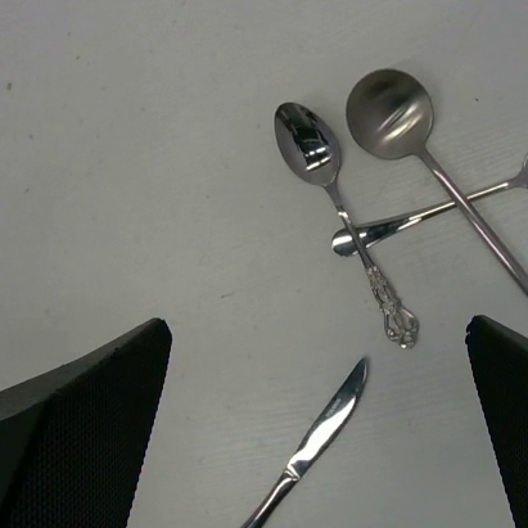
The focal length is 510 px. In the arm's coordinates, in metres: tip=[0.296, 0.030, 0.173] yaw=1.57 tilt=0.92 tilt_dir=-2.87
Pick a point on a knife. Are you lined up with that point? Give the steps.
Knife: at (317, 441)
Where the gripper would land if lowered vertically: (414, 285)
Gap right in the image ≈ -0.062 m
Gap up in the image ≈ -0.100 m
Image right, in the arm's axes = (cos(yaw), sin(yaw)) = (cos(1.57), sin(1.57)) = (0.001, 1.000)
Image up, in the arm's axes = (-sin(yaw), cos(yaw)) = (-1.000, 0.001)
Move = gap right × image right + gap up × image up = -0.062 × (0.001, 1.000) + (-0.100) × (-1.000, 0.001) = (0.100, -0.062) m
New position = tip + move = (0.296, 0.030) + (0.100, -0.062) = (0.396, -0.032) m
Distance to move = √(0.100² + (-0.062)²) = 0.118 m
Lined up (within 0.02 m)? 0.118 ≥ 0.02, so no
